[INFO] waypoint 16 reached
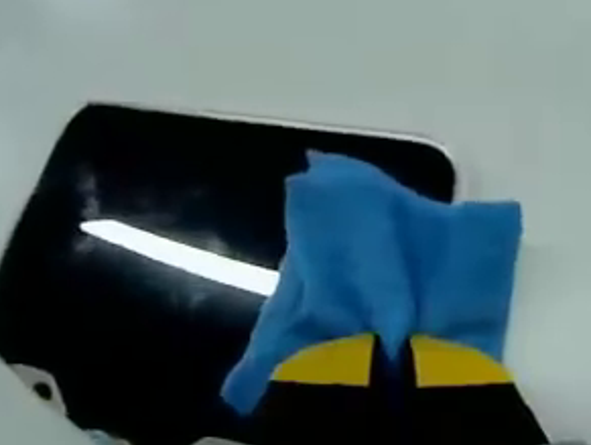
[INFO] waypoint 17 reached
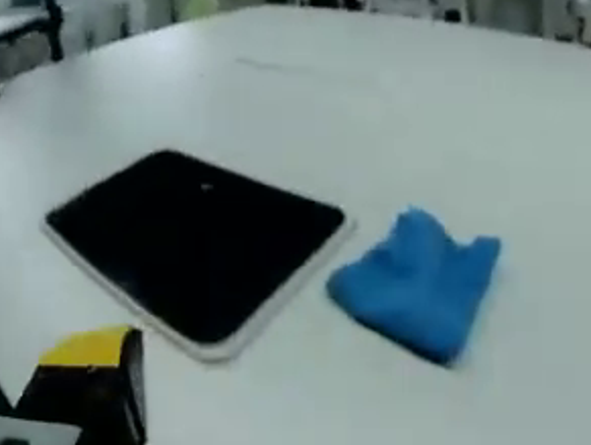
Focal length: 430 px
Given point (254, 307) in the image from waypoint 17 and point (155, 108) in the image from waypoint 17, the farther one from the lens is point (155, 108) in the image from waypoint 17.
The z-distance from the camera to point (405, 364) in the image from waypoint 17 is 22 centimetres.
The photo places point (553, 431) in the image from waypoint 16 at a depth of 11 centimetres.
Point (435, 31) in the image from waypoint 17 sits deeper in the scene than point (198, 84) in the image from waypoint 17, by 28 centimetres.
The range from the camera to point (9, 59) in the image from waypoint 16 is 34 centimetres.
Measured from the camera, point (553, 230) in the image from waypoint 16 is 13 centimetres away.
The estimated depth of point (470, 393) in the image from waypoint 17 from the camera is 20 centimetres.
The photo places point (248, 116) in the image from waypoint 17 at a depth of 51 centimetres.
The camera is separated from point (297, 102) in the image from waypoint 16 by 19 centimetres.
